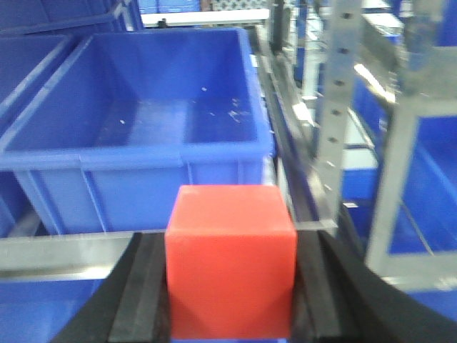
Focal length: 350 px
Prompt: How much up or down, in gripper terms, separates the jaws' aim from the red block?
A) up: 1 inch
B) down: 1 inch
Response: A) up: 1 inch

